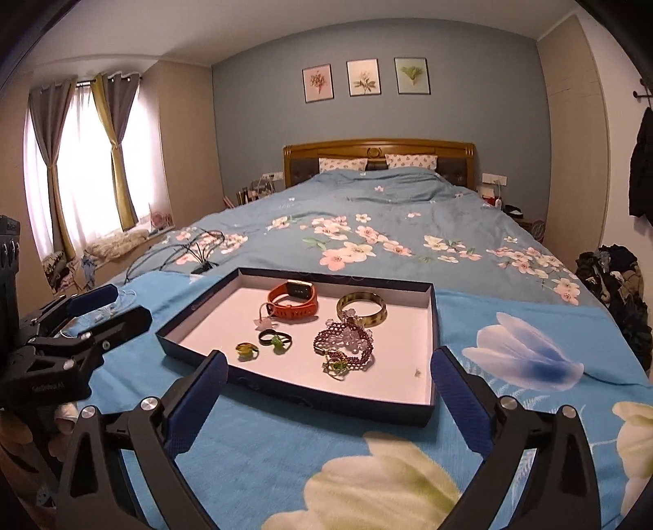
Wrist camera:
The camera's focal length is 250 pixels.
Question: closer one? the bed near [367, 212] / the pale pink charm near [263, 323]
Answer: The pale pink charm

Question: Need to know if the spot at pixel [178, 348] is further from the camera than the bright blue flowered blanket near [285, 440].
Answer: Yes

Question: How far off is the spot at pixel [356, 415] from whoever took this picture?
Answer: 7 inches

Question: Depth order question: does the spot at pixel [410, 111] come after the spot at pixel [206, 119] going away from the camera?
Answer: No

